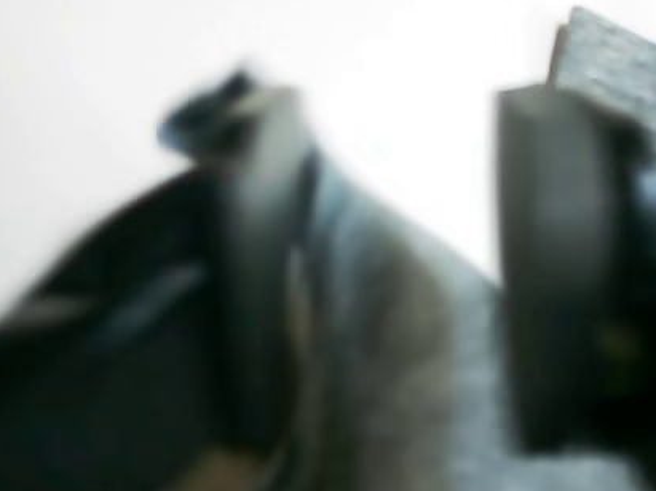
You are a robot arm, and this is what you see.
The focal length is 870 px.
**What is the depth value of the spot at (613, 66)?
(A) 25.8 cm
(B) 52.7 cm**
A

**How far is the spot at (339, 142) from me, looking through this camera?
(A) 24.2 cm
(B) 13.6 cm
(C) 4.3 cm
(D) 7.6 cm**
A

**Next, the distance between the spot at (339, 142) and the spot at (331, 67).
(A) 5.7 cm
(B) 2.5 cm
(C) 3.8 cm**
B

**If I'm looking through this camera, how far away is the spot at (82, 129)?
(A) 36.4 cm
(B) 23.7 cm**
B

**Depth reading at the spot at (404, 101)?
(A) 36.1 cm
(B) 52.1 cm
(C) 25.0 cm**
C

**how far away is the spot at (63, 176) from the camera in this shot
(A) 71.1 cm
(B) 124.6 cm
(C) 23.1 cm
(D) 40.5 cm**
C

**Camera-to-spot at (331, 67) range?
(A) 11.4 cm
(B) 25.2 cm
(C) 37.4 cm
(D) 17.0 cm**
B

